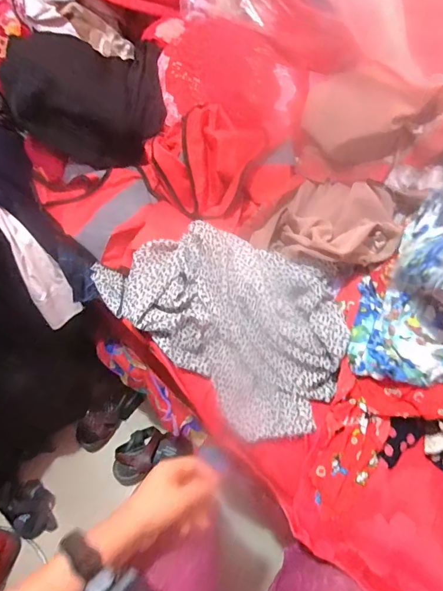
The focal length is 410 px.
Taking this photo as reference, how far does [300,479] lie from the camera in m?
0.508

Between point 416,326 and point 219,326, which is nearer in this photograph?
point 416,326

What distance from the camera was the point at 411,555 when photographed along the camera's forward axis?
0.456 metres

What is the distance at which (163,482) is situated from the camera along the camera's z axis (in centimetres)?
46.0

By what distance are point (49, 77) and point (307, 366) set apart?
0.569 m

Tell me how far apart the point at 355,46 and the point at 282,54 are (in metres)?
0.115

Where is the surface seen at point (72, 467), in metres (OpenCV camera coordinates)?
(-0.365, 0.424, 0.991)

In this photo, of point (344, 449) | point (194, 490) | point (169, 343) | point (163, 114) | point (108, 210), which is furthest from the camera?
point (163, 114)

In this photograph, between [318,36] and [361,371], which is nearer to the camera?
[361,371]

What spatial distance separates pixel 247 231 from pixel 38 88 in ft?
1.232

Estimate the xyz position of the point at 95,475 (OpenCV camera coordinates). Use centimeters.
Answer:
(-31.3, 45.2, 100.6)

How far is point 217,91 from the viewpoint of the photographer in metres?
0.683

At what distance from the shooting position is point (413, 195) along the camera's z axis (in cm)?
56.4

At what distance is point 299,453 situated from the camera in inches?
20.55

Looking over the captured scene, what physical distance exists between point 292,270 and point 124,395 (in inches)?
26.55

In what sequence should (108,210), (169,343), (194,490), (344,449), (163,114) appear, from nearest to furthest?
(194,490) → (344,449) → (169,343) → (108,210) → (163,114)

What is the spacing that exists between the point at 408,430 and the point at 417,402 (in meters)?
0.053

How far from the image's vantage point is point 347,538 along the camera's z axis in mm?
476

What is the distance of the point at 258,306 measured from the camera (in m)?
0.556

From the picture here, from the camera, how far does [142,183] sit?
723mm

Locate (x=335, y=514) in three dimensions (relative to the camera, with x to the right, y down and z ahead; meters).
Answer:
(0.142, 0.272, 0.488)

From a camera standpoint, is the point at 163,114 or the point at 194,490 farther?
the point at 163,114

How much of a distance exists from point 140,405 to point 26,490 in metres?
0.312
